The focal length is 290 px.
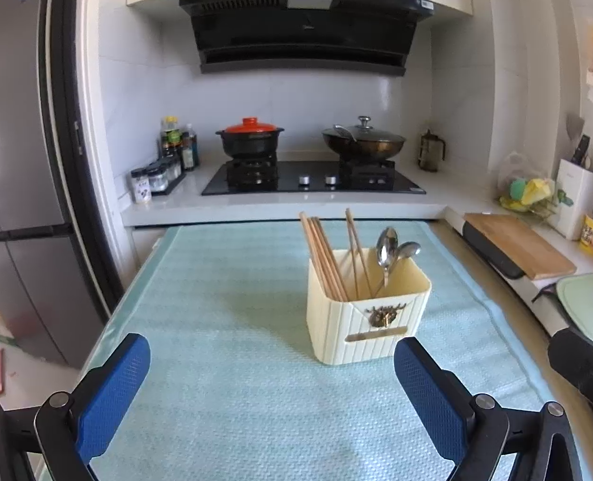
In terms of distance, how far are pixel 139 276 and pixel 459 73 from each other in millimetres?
1349

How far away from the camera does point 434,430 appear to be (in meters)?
0.072

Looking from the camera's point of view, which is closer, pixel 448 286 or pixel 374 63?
pixel 448 286

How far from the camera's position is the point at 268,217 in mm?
830

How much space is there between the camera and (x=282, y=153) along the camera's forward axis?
4.285 feet

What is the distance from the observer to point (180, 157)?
115.1 centimetres

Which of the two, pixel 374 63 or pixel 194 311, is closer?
pixel 194 311

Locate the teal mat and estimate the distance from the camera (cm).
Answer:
(226,415), 32.3 cm

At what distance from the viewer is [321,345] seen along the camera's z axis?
39.2 centimetres

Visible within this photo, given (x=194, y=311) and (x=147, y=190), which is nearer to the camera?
(x=194, y=311)

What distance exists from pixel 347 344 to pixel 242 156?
80.0 centimetres

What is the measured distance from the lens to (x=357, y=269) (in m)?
0.465

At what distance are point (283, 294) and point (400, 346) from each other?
0.461m

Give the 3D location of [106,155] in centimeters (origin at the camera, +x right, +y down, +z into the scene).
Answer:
(-53.5, -25.2, 68.5)

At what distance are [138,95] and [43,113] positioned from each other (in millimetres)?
377

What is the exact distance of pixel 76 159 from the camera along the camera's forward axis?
622mm

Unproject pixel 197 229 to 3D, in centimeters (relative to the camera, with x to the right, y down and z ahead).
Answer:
(-28.1, -3.4, 79.7)

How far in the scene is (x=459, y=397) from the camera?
0.227ft
